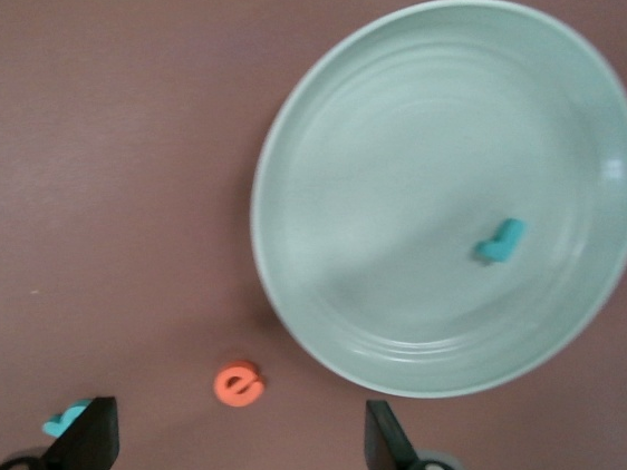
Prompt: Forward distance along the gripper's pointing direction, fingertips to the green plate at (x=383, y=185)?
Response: 7.5cm

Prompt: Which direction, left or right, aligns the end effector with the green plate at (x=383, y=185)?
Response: right

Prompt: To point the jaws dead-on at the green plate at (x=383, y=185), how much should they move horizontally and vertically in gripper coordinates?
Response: right by 7.0cm and up by 8.8cm

